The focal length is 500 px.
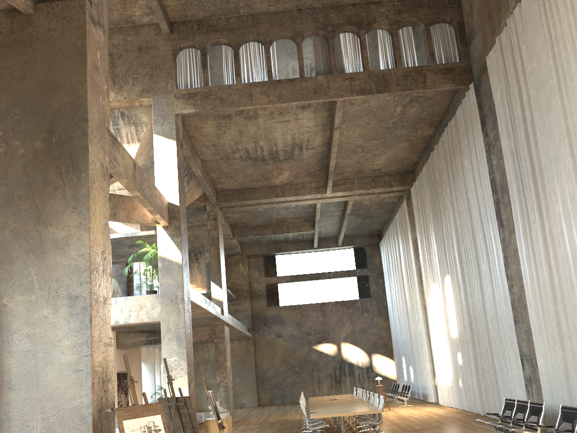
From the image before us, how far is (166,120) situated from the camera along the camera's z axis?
13.7 m

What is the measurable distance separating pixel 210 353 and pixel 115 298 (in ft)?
52.8

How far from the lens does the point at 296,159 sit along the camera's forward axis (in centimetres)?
1862

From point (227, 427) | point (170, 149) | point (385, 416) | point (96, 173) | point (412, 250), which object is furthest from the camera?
point (412, 250)

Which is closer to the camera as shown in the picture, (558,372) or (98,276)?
(98,276)

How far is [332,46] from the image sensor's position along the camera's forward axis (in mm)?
14207

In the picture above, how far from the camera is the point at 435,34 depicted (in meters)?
14.6

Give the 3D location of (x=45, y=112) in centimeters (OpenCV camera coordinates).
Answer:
(-287, -122, 609)

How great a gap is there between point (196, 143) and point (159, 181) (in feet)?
12.7

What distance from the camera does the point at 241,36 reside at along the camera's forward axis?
14.4 metres

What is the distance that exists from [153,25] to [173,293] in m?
7.55

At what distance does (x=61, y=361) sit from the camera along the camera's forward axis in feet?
17.0

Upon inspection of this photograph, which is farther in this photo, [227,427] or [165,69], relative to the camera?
[165,69]

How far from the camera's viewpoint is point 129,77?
14.1 meters

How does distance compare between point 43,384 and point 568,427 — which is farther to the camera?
point 568,427

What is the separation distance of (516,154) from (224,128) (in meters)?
8.63

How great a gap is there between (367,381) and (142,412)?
23.9 metres

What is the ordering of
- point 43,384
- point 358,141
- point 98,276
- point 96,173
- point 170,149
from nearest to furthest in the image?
point 43,384 → point 98,276 → point 96,173 → point 170,149 → point 358,141

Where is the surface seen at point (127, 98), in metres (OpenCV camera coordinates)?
(-4.35, -3.14, 13.96)

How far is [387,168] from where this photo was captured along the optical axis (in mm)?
20125

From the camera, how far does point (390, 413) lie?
1702 centimetres

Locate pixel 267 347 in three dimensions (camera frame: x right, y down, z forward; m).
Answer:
(-1.24, 7.54, 28.06)

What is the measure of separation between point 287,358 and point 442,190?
50.4 feet
